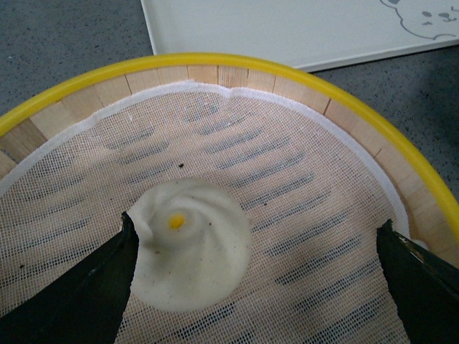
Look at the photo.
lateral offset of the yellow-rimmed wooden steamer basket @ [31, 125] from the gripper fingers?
10.6 centimetres left
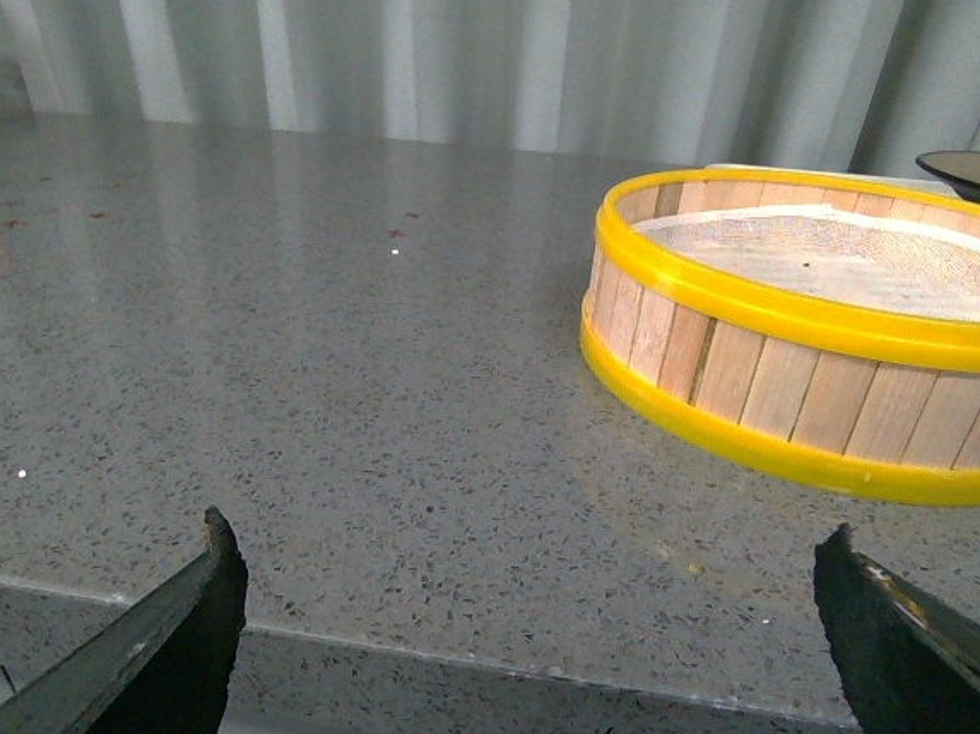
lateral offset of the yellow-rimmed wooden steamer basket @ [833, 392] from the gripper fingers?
11.5 centimetres right
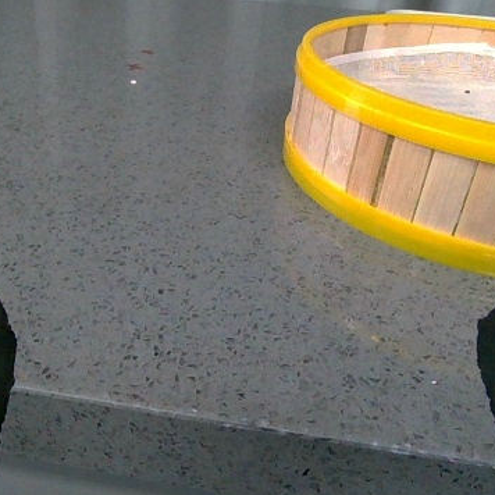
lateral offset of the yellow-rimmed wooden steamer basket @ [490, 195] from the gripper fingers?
11.4 centimetres right
